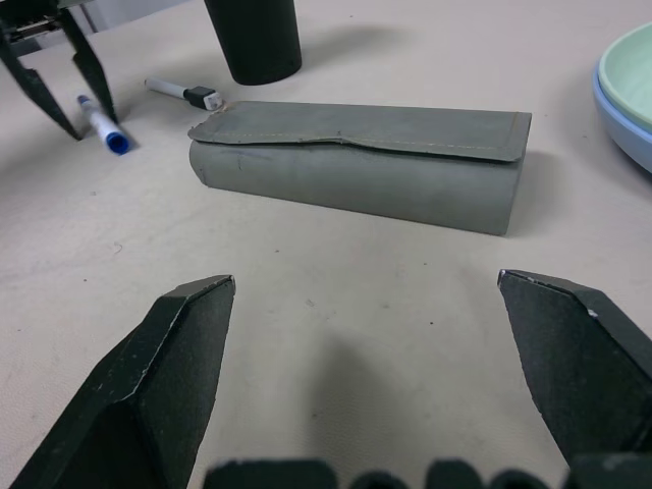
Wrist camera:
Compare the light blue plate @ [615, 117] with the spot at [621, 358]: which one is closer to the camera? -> spot at [621, 358]
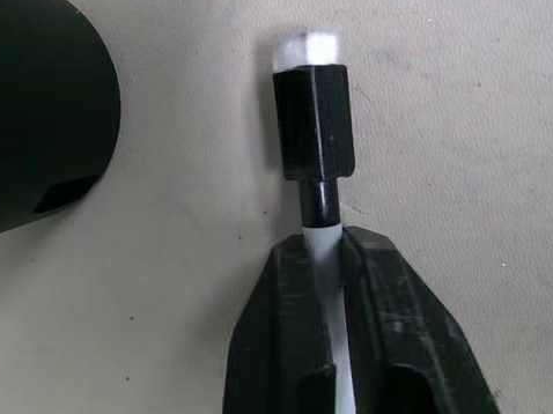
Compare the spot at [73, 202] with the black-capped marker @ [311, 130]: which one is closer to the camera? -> black-capped marker @ [311, 130]
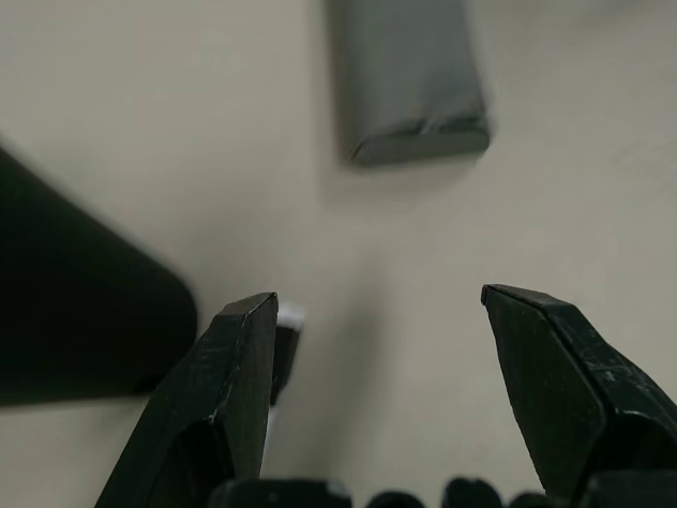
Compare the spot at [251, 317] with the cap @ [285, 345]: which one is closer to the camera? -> spot at [251, 317]
